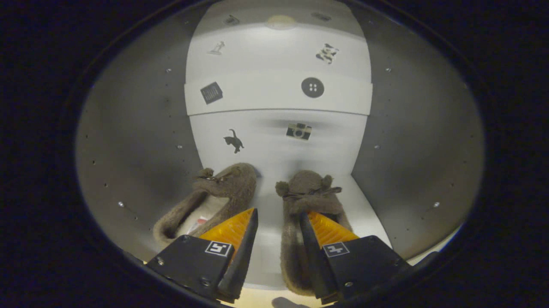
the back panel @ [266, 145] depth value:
26 centimeters.
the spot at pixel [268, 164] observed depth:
29 centimeters.
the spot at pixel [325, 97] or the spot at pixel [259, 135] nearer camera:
The spot at pixel [325, 97].
